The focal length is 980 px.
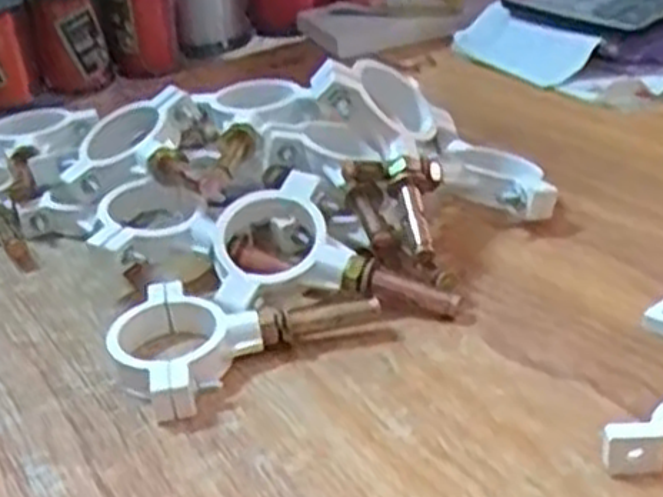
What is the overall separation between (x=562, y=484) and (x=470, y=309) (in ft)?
0.39

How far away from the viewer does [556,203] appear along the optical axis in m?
0.56

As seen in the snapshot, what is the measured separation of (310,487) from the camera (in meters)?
0.38

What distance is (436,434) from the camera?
0.40m

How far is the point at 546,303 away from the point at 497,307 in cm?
2.4

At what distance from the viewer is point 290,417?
0.41 metres

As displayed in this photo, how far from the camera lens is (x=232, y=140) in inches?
22.55

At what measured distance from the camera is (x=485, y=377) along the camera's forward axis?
42.6 cm

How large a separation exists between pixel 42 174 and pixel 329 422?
282mm

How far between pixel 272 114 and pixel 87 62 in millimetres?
291

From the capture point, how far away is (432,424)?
40.4 cm

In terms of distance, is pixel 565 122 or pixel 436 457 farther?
pixel 565 122

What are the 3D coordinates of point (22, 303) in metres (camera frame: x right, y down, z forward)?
(-0.166, 0.030, 0.519)

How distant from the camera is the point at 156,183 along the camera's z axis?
1.762 feet

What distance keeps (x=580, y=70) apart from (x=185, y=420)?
0.45 m

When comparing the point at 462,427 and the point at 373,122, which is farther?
the point at 373,122

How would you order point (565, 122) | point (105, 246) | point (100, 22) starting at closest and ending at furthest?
point (105, 246) < point (565, 122) < point (100, 22)

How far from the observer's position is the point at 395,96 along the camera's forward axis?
1.741ft

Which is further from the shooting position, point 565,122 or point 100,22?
point 100,22

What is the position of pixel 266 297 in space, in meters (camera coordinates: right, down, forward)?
(-0.032, 0.024, 0.473)

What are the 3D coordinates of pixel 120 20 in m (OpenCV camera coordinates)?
(-0.177, -0.192, 0.815)

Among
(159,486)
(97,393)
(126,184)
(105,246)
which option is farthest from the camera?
(126,184)

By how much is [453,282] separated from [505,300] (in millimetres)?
26
